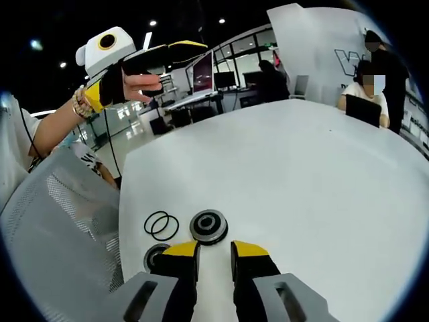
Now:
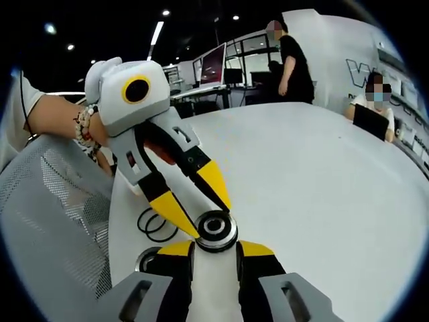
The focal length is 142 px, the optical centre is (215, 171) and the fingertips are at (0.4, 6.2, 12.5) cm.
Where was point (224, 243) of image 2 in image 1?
[215, 237]
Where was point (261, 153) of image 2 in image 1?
[252, 155]
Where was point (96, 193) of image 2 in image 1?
[104, 204]
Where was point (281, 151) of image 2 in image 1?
[272, 151]
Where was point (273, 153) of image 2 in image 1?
[263, 154]
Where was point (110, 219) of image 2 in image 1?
[120, 224]
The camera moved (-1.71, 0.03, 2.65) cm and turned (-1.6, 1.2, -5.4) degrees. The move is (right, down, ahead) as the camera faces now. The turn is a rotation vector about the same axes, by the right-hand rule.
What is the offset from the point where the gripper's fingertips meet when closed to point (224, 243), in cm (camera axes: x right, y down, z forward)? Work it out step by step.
In image 1: (215, 237)
Lens distortion: too large to triangulate
Depth: about 11.2 cm
Right of the camera: about 0.8 cm
Down from the camera: about 6.3 cm
Offset = (right, down, depth) - fingertips = (0.8, 6.3, 11.2) - (0.4, 6.2, 12.5) = (0.4, 0.1, -1.3) cm
Between the fingers? yes
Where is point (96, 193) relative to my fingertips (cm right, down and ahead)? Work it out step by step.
In image 1: (104, 204)
Lens distortion: too large to triangulate
Depth: about 19.4 cm
Right of the camera: about -22.5 cm
Down from the camera: about 4.1 cm
Offset = (right, down, depth) - fingertips = (-22.5, 4.1, 19.4) - (0.4, 6.2, 12.5) = (-22.9, -2.1, 6.9) cm
Between the fingers? no
